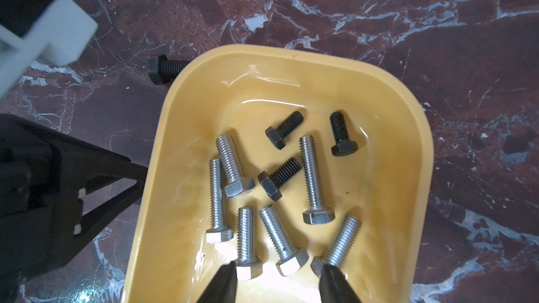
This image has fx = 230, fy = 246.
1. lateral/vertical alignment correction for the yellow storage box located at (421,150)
0.077 metres right and 0.030 metres up.
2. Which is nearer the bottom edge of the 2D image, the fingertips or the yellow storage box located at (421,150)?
The fingertips are closer to the bottom edge than the yellow storage box located at (421,150).
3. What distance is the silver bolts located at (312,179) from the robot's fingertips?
0.094 metres in a straight line.
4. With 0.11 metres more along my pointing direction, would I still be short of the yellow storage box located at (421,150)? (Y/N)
N
